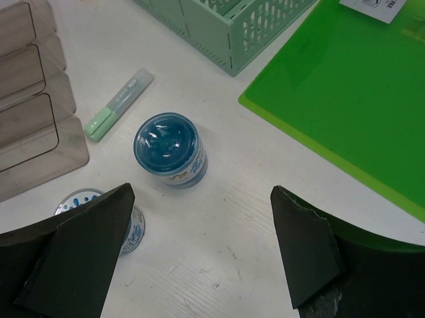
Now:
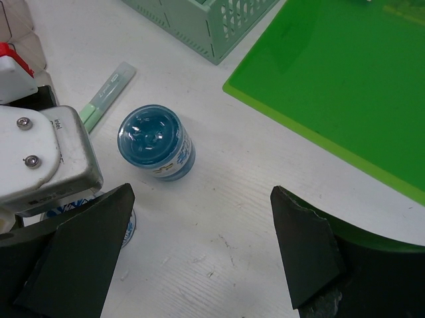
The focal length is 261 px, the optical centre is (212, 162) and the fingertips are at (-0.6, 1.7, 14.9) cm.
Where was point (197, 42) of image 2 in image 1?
[216, 54]
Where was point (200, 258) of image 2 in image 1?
[206, 269]
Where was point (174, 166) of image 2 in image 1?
[187, 175]
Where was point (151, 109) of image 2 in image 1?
[169, 117]
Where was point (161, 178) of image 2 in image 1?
[172, 186]
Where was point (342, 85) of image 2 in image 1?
[356, 104]
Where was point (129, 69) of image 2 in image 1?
[146, 76]
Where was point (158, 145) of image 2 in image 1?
[174, 153]
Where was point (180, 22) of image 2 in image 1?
[201, 33]
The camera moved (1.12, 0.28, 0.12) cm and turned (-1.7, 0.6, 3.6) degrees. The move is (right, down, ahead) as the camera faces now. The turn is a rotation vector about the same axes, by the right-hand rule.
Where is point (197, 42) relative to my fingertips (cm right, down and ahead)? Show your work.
Same point in image 1: (216, 54)
Lens distortion: small
Without the rotation = (216, 54) rotated by (1.7, -0.6, -3.6) degrees = (206, 45)
Parallax in x = 206 - 197 = 9 px, too small to triangulate
Depth ~ 32.4 cm
Right of the camera ~ -1.9 cm
Down from the camera ~ -15.1 cm
Offset = (right, down, depth) - fingertips = (-1.9, -15.1, 32.4) - (-0.6, 1.7, 14.9) = (-1.3, -16.8, 17.5) cm
Would the fingertips close on that exact spot? no
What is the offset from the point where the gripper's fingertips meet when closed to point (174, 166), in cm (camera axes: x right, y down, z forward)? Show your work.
Same point in image 1: (187, 175)
Lens distortion: small
Without the rotation = (187, 175) rotated by (1.7, -0.6, -3.6) degrees = (185, 169)
Parallax in x = 185 - 174 = 11 px
Pixels from centre = 185 - 212 = -27 px
Depth = (focal length * move right - pixels from centre * move ahead) / parallax = (261 * 1.12 - (-27) * 0.12) / 11 = (292.32 - (-3.24)) / 11 = 295.56 / 11 = 26.9 cm
Right of the camera = (x - centre x) * depth / focal length = (174 - 212) * 26.9 / 261 = -3.9 cm
Down from the camera = (y - centre y) * depth / focal length = (166 - 162) * 26.9 / 261 = 0.4 cm
Offset = (right, down, depth) - fingertips = (-3.9, 0.4, 26.9) - (-0.6, 1.7, 14.9) = (-3.3, -1.3, 12.0) cm
Would the fingertips close on that exact spot? no
